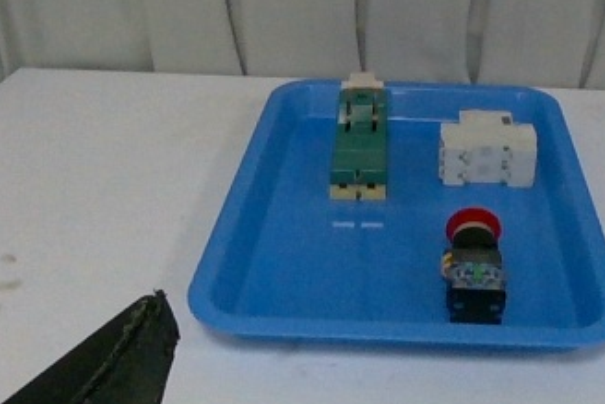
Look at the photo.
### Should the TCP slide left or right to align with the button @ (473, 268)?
right

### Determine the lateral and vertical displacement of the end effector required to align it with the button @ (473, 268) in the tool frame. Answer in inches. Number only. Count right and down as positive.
[1.6, 8.9]

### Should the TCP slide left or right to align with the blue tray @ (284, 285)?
left

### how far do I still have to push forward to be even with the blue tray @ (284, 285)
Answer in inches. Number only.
11.9

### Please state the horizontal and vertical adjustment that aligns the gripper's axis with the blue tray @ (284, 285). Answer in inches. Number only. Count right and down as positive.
[-3.2, 10.0]

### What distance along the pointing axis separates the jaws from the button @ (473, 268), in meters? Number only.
0.283

